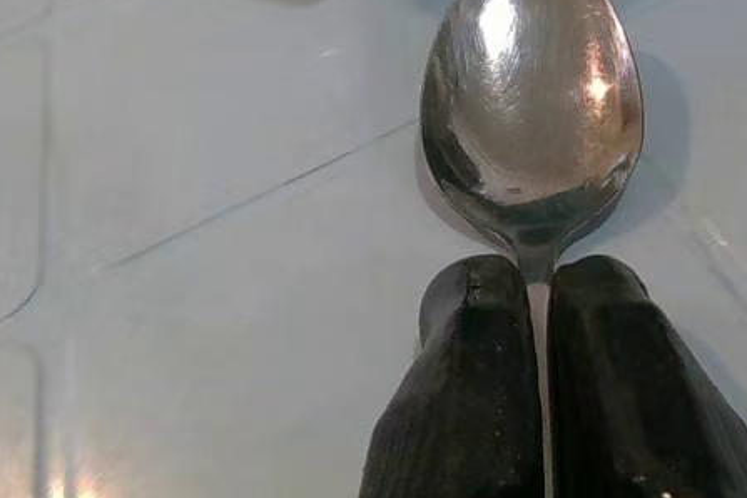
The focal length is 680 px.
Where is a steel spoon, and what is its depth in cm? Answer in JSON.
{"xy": [535, 77], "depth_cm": 12.3}
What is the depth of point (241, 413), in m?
0.104
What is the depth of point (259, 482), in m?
0.097
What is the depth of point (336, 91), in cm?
15.2
